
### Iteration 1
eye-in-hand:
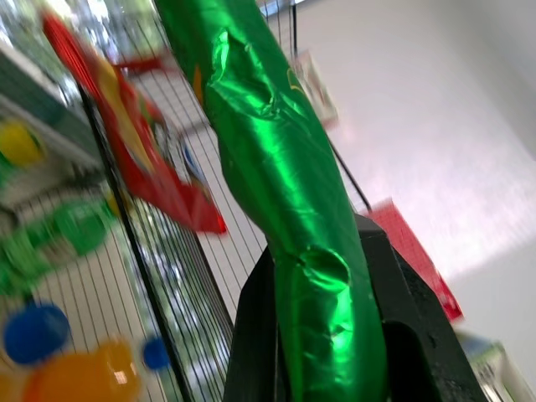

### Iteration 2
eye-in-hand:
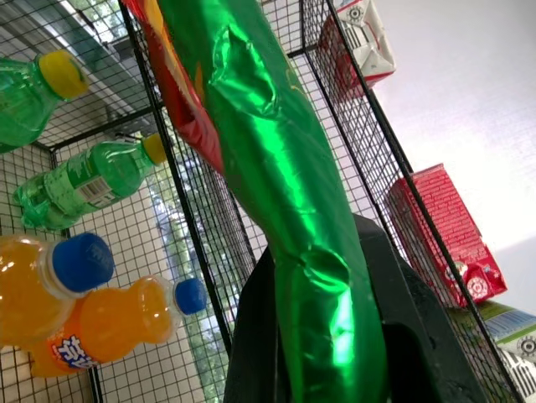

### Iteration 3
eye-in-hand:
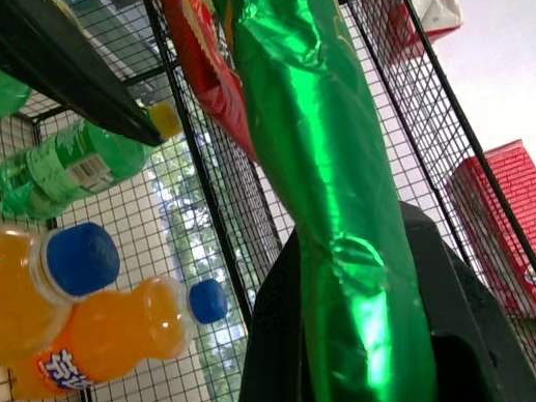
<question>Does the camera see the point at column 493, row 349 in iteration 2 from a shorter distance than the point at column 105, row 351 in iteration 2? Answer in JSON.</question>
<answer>{"estimate": true}</answer>
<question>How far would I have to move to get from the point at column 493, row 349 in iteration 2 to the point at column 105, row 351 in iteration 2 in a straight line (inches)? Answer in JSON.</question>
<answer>{"estimate_in": 10.9}</answer>
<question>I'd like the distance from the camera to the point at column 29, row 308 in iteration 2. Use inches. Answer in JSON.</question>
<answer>{"estimate_in": 7.6}</answer>
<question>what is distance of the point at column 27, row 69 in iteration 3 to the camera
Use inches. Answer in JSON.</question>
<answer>{"estimate_in": 4.0}</answer>
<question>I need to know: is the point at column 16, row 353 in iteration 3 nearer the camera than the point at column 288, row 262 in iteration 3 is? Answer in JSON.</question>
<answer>{"estimate": false}</answer>
